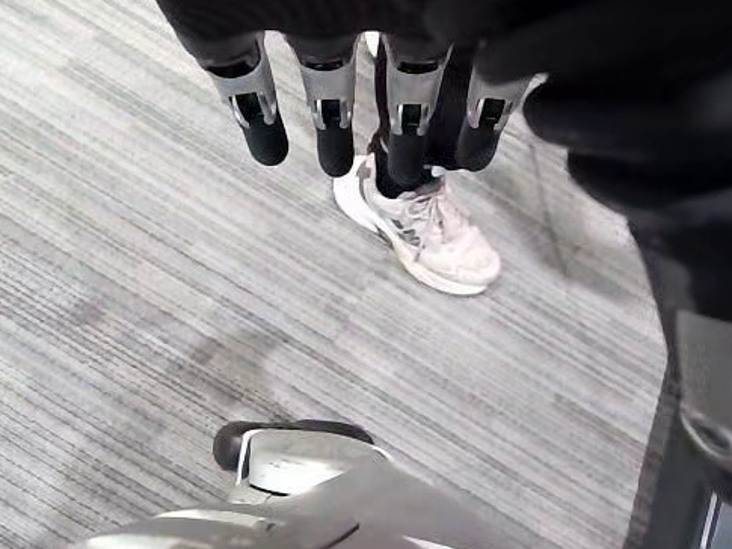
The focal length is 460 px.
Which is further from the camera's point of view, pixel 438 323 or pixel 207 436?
pixel 438 323

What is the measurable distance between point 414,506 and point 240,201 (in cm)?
53.9

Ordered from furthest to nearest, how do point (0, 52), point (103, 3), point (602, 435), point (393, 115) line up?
point (103, 3), point (0, 52), point (602, 435), point (393, 115)

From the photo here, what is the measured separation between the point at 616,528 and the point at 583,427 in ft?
0.42

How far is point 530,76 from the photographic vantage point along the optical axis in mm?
69

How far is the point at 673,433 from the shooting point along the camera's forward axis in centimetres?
61.4

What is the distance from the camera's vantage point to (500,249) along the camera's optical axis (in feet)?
2.29

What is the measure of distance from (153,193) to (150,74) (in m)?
0.21

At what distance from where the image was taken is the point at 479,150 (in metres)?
0.16

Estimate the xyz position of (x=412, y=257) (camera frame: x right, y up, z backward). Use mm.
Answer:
(67, 25, -648)

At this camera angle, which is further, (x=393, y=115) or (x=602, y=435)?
(x=602, y=435)

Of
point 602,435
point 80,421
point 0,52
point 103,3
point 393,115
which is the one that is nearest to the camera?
point 393,115

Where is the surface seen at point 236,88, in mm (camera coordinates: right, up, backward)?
(-37, 54, -136)

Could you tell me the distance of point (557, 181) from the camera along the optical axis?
76.9 cm

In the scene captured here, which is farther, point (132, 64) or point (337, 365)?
point (132, 64)

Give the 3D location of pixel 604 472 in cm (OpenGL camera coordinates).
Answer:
(32.0, -26.6, -59.8)

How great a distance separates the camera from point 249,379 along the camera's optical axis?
0.57m

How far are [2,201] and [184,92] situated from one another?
0.28 metres

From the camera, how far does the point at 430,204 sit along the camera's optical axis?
580mm

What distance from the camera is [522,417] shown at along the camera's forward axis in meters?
0.61

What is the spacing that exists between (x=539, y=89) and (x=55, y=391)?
0.62 meters

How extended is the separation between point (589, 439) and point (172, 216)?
642mm

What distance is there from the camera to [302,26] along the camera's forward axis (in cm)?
8.6
